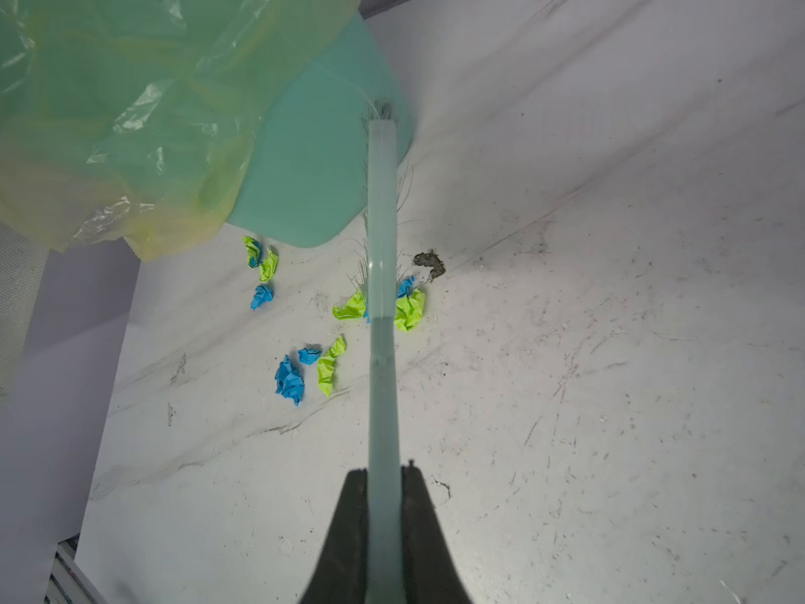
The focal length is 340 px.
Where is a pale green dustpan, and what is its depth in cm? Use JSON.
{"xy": [301, 194], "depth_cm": 27.7}
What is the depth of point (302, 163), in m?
0.25
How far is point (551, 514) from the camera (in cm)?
21.9
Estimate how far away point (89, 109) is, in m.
0.15
